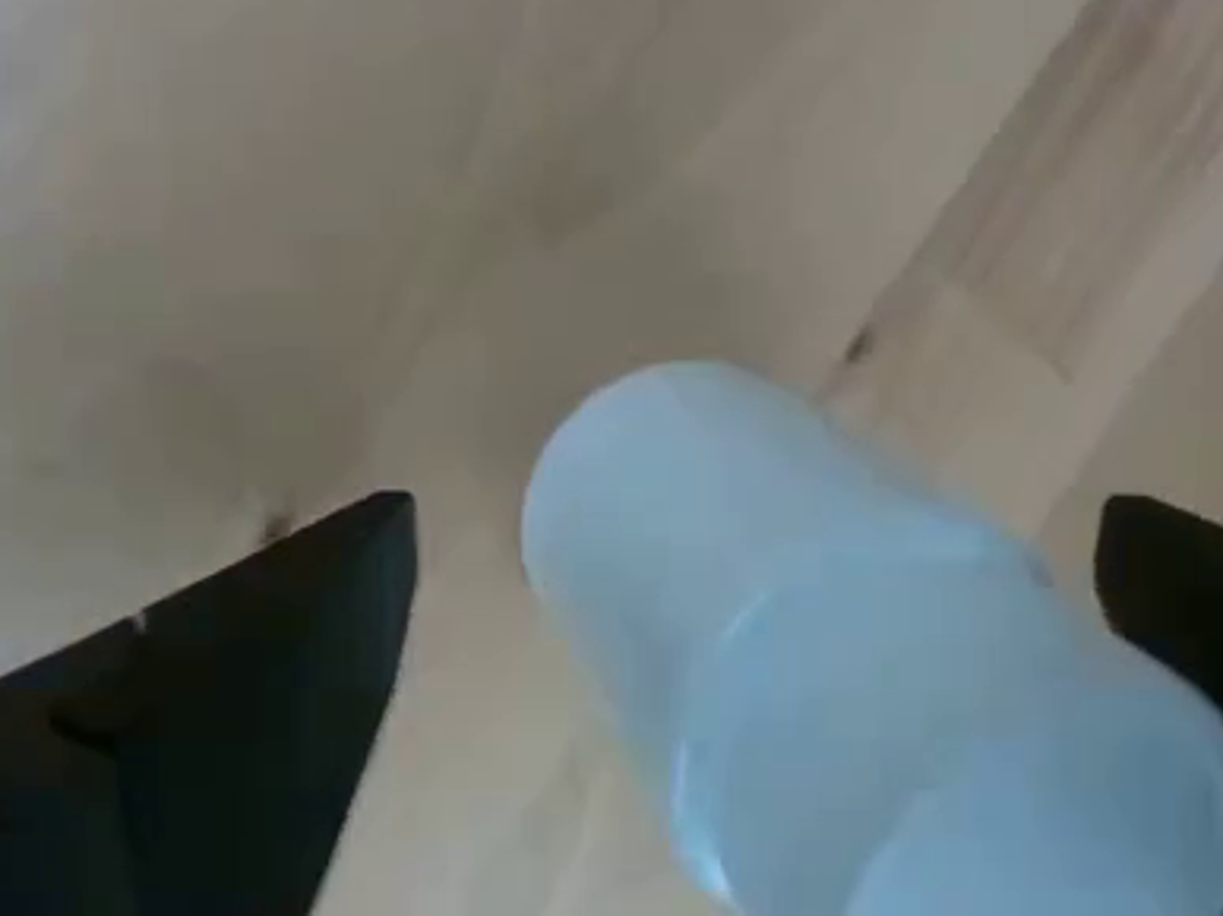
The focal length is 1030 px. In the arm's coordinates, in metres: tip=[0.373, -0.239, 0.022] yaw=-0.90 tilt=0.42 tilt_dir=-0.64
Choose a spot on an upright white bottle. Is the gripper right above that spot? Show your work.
Upright white bottle: pixel (873, 649)
Going straight down, the gripper lands at: (723, 534)
Offset right in the picture ≈ -0.006 m (measured parallel to the ground, though from here the point appears right of the landing spot)
Offset up in the picture ≈ 0.006 m (measured parallel to the ground, though from here the point appears below the landing spot)
Picture right, in the arm's axes = (cos(yaw), sin(yaw)) = (cos(-0.90), sin(-0.90)) = (0.622, -0.783)
Picture up, in the arm's axes = (-sin(yaw), cos(yaw)) = (0.783, 0.622)
Move = offset right · picture right + offset up · picture up = -0.006 · (0.622, -0.783) + 0.006 · (0.783, 0.622) = (0.001, 0.008) m
Goal = tip + move = (0.373, -0.239) + (0.001, 0.008) = (0.374, -0.231) m
Distance to move = √(0.001² + 0.008²) = 0.008 m
Lined up (within 0.02 m)? 0.008 < 0.02, so yes
